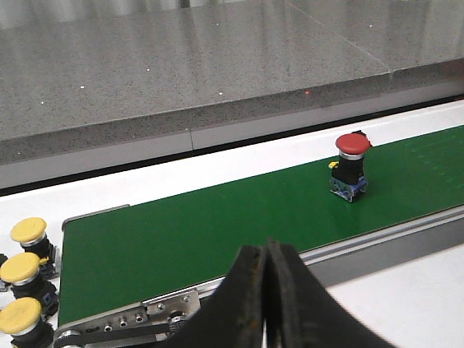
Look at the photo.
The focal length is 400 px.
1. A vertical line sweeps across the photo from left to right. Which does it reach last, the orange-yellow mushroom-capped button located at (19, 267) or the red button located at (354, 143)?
the red button
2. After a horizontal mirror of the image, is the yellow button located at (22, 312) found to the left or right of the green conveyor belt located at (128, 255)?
right
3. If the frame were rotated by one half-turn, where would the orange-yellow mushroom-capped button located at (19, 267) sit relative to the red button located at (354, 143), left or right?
right
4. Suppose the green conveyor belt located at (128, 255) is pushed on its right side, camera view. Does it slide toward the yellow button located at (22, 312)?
yes
